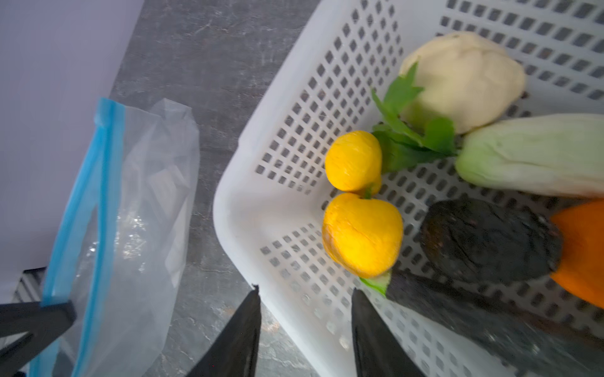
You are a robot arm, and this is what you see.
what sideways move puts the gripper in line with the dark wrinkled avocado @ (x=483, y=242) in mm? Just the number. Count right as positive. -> 112
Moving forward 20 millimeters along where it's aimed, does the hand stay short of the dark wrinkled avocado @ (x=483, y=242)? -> Yes
